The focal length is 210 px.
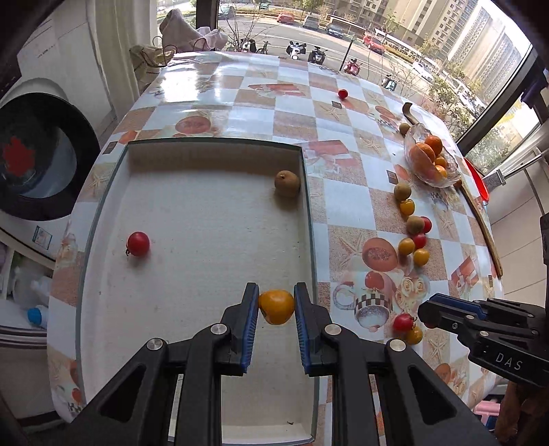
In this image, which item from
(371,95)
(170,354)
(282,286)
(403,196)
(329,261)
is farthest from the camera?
(371,95)

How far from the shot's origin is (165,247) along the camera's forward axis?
0.604 ft

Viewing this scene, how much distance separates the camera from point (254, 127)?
270mm

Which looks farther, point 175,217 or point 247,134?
point 247,134

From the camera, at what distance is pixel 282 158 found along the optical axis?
0.765 feet

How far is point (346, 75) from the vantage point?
391mm

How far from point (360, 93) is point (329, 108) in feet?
0.484

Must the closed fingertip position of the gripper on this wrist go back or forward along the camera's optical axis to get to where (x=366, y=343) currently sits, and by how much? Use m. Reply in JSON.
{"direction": "back", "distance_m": 0.057}

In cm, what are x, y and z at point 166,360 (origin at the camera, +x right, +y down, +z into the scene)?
(-4.2, 4.8, 6.3)

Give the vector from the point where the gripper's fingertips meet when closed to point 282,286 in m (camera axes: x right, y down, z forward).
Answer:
(0.006, 0.013, 0.060)

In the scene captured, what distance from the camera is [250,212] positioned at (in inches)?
8.45

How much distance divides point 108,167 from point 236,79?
281 mm

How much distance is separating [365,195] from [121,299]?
0.306 m

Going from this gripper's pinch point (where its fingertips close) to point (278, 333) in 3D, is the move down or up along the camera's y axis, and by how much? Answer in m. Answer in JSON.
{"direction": "down", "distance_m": 0.053}

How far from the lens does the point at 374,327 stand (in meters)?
0.192

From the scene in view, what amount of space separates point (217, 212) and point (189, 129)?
145 mm

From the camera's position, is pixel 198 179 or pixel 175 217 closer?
pixel 175 217

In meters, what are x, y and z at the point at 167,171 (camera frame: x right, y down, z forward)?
(-0.128, -0.075, 0.218)

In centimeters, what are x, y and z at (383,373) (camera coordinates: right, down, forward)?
(4.1, 5.3, 6.1)

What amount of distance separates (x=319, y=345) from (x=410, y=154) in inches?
13.19

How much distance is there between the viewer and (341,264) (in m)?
0.213

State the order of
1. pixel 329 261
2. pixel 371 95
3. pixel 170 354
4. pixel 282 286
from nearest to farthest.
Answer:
pixel 170 354 < pixel 282 286 < pixel 329 261 < pixel 371 95

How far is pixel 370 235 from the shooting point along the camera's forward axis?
0.233 metres

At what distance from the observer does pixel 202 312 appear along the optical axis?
0.168 meters

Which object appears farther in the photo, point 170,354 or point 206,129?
point 206,129

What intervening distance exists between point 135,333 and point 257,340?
115 mm

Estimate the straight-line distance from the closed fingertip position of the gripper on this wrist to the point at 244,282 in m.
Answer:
0.063
